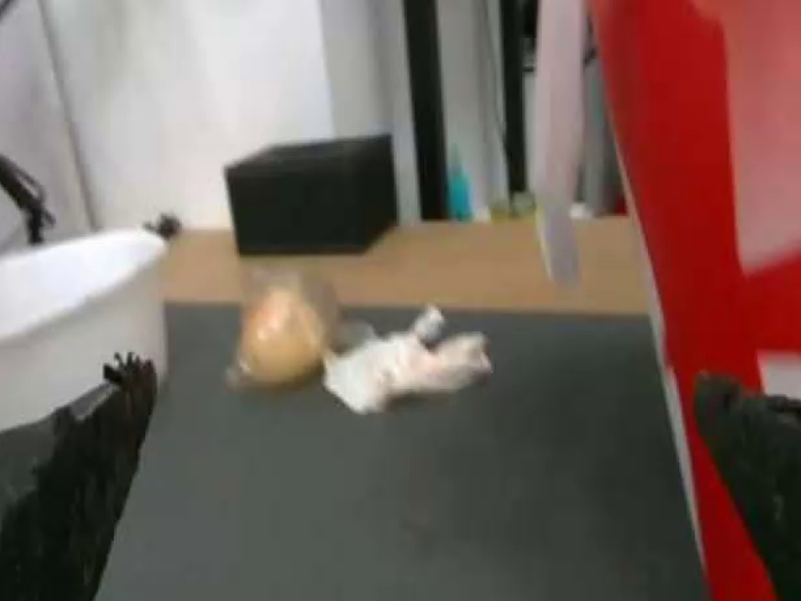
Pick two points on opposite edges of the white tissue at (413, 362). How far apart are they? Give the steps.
Physical span ≈ 11.4 cm
Endpoints: (339, 398), (475, 333)
Span in pixels = sqrt((475 - 339)^2 + (398 - 333)^2) = 151 px
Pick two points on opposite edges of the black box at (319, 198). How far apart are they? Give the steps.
Physical span ≈ 22.9 cm
Endpoints: (231, 207), (395, 191)
Span in pixels = sqrt((395 - 231)^2 + (207 - 191)^2) = 165 px
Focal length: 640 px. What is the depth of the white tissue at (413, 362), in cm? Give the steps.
Depth = focal length * physical span / span in pixels = 640 * 11.4 / 151 = 48.3 cm
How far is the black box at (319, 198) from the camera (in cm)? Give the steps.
Depth = focal length * physical span / span in pixels = 640 * 22.9 / 165 = 88.8 cm
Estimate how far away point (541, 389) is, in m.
0.479
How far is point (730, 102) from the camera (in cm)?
16.5
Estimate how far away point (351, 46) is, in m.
0.961
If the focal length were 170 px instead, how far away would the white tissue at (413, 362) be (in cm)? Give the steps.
Depth = focal length * physical span / span in pixels = 170 * 11.4 / 151 = 12.8 cm
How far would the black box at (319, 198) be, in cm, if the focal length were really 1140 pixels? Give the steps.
Depth = focal length * physical span / span in pixels = 1140 * 22.9 / 165 = 158.2 cm
